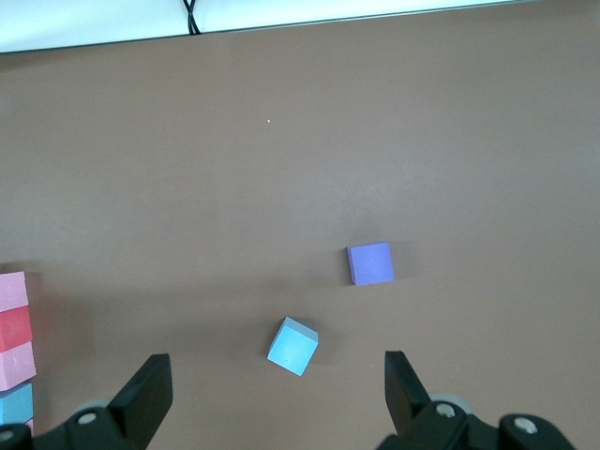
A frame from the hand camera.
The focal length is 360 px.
When the stray light blue cube located at (294,344) is moved to the pink block located at (13,291), does it go right or left in the photo?
Options: right | left
left
Is the stray light blue cube located at (294,344) too big across to fit between gripper fingers set to 10cm?
Options: Yes | No
No
